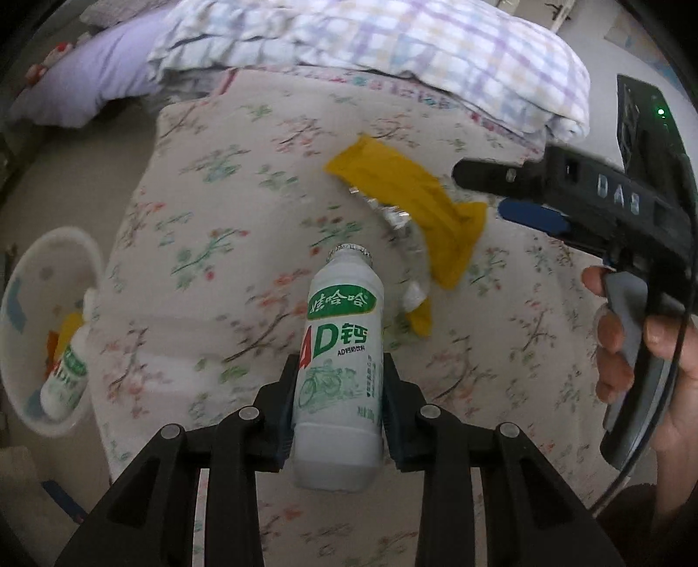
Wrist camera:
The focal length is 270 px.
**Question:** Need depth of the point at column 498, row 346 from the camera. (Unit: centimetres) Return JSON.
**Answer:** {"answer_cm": 16.4}

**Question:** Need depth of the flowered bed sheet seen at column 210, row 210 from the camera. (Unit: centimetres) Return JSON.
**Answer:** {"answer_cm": 16.2}

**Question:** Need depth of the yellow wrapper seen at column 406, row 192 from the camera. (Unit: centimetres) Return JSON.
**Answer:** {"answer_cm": 17.9}

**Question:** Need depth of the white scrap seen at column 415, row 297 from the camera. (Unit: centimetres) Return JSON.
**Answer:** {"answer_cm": 16.5}

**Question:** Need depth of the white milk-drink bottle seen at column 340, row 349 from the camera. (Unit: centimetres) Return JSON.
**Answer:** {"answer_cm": 9.1}

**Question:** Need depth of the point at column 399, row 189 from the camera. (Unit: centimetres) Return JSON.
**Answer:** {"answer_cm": 18.0}

